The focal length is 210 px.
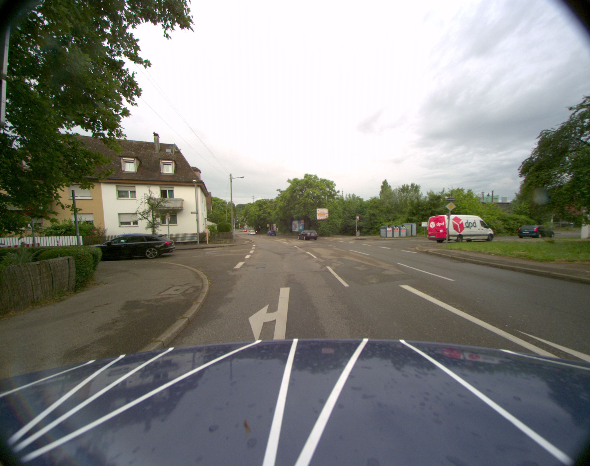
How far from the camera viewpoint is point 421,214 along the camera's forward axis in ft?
108

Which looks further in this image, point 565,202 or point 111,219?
point 111,219

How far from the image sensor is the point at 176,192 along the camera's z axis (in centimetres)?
2292

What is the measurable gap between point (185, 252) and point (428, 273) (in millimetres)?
16354

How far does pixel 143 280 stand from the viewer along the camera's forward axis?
271 inches

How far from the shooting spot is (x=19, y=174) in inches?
214

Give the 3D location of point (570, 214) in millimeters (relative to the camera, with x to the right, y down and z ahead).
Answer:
(13711, -1013, 10339)

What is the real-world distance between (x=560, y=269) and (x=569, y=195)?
5.17 metres

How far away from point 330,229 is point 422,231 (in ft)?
45.4

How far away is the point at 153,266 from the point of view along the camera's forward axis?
9626 millimetres

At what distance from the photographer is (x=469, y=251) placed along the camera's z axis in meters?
11.9

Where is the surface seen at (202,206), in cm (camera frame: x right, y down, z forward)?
(-1154, -352, 2549)

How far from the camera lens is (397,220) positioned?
36.9 metres

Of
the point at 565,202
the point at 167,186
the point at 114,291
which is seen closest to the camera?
the point at 114,291

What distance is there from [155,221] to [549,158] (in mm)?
28793

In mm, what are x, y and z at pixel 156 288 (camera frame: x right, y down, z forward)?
(-3963, 1517, 5867)

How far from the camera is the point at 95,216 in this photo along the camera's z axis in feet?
67.8

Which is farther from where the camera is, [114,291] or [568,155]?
[568,155]

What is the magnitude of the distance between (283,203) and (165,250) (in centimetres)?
2669

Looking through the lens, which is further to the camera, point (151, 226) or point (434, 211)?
point (434, 211)

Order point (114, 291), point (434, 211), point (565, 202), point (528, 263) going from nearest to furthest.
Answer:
point (114, 291) < point (528, 263) < point (565, 202) < point (434, 211)

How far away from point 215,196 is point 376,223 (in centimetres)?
5956

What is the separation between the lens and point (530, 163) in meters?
11.5
